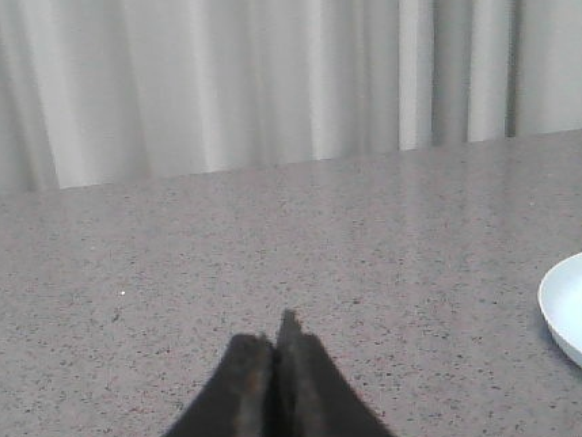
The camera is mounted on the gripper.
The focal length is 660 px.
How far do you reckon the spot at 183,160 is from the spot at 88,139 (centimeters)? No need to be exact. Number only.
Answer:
11
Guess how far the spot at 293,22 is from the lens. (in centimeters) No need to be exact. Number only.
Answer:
76
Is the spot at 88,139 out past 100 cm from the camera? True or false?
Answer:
False
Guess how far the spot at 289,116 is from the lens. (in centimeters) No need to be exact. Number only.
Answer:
80
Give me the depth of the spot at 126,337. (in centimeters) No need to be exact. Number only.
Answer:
47
